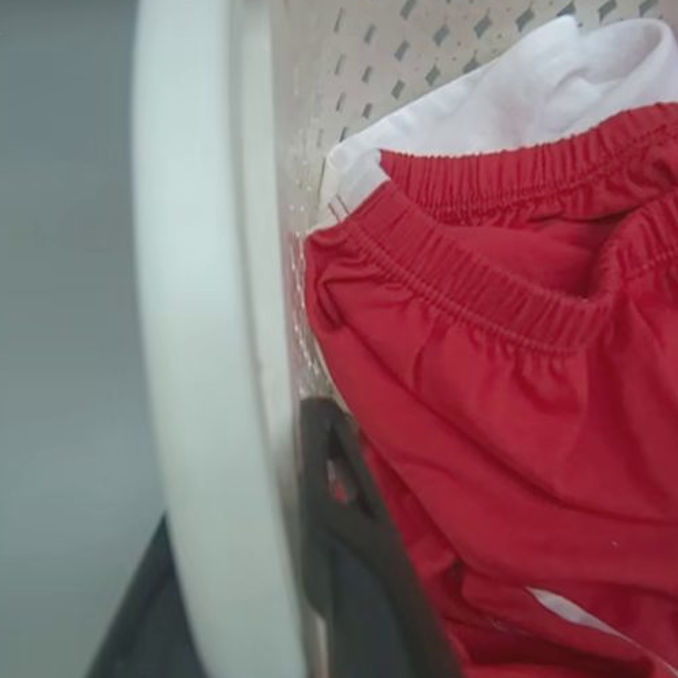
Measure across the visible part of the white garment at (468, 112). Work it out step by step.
True size ≈ 10.3 cm
Edges: (327, 160), (675, 42)
Size in the image = sqrt((675 - 327)^2 + (160 - 42)^2) = 367 px
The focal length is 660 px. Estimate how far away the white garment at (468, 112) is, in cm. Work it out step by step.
Depth = focal length * true size / size in the image = 660 * 10.3 / 367 = 18.5 cm
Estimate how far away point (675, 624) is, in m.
0.180
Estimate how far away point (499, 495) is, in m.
0.173
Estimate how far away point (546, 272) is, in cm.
17.1
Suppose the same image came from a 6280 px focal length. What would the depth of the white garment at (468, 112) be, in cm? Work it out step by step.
Depth = focal length * true size / size in the image = 6280 * 10.3 / 367 = 176.3 cm
